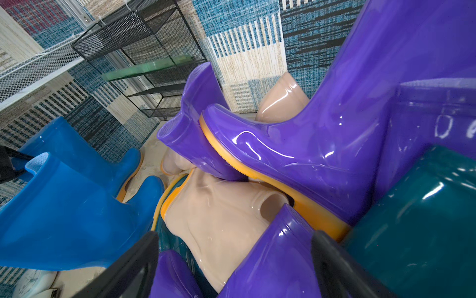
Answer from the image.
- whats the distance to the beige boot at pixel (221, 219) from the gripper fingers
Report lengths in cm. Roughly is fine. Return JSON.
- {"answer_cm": 20}
